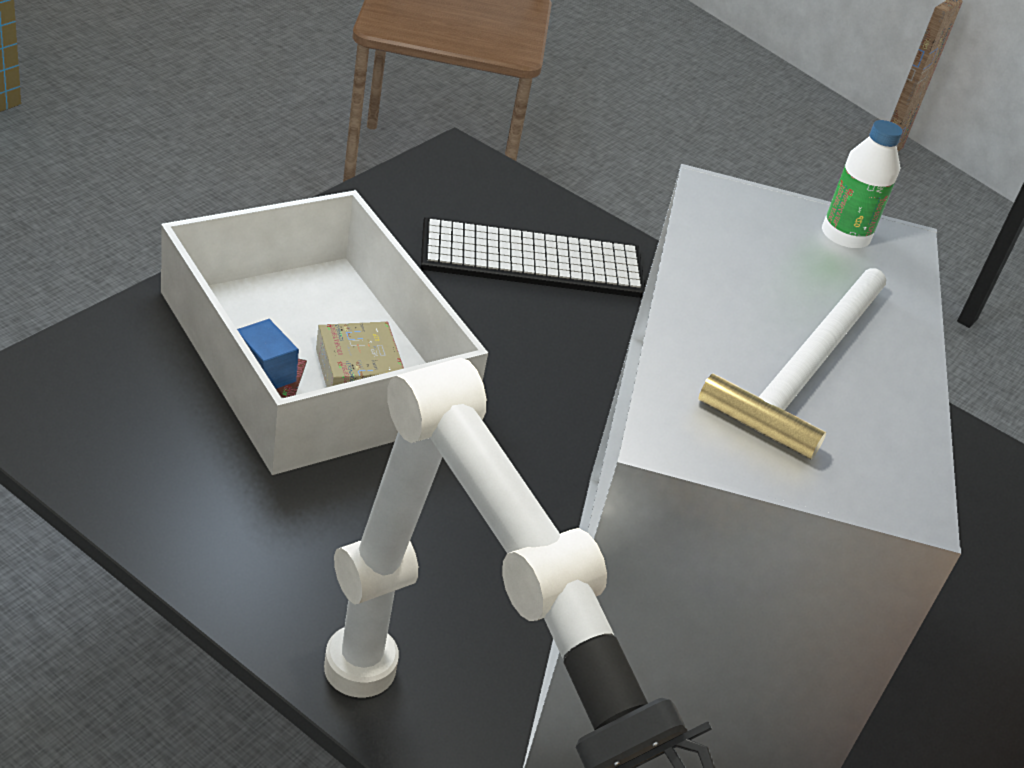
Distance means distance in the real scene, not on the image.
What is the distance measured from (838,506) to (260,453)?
86.5 centimetres

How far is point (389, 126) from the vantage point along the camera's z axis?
12.179 feet

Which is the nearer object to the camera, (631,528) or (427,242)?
(631,528)

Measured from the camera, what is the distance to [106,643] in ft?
7.52

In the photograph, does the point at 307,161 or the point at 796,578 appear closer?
the point at 796,578

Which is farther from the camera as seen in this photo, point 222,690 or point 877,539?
point 222,690

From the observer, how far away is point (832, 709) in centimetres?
126.3

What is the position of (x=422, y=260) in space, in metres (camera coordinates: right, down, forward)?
(-0.139, -0.192, 2.127)

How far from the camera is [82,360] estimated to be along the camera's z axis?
6.053 feet

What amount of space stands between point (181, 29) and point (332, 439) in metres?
2.53

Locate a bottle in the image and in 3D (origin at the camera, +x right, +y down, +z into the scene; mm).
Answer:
[864, 187], at (360, -201, 1400)

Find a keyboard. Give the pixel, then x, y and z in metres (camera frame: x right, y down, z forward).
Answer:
[531, 257], at (0.031, -0.201, 2.177)

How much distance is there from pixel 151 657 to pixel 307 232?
783mm

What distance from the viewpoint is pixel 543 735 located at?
1372 mm

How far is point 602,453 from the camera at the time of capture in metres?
1.79

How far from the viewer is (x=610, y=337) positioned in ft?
6.83

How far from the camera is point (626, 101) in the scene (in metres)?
4.05

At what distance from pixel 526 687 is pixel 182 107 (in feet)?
8.12

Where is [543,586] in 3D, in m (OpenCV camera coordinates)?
(0.026, 0.167, 1.127)
